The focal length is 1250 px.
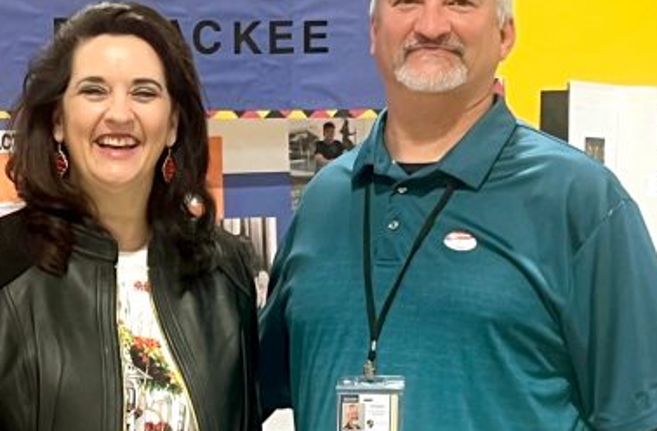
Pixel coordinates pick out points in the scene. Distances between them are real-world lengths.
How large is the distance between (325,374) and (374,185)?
11.8 inches

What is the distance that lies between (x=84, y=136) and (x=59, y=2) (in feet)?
4.19

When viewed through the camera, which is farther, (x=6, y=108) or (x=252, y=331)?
(x=6, y=108)

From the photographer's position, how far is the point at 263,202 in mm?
2897

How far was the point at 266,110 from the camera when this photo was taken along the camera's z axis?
291 centimetres

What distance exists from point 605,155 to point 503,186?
110 centimetres

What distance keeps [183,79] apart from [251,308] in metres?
0.36

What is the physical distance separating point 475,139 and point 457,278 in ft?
0.70

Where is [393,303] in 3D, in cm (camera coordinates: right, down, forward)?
(9, 13, 180)

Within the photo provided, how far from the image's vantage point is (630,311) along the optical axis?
178 centimetres

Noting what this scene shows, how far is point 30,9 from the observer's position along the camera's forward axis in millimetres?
2884

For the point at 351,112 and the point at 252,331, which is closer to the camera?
the point at 252,331

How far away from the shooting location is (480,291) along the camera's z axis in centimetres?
178

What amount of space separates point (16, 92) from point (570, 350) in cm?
158

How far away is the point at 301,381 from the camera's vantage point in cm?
189

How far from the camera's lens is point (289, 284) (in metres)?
1.96

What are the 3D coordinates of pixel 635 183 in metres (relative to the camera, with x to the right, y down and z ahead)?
(0.69, -0.07, 2.89)

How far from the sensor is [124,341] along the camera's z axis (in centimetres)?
170

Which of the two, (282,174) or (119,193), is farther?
(282,174)

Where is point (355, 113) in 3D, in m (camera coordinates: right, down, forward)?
(0.06, -0.24, 2.92)

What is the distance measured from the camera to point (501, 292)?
178cm
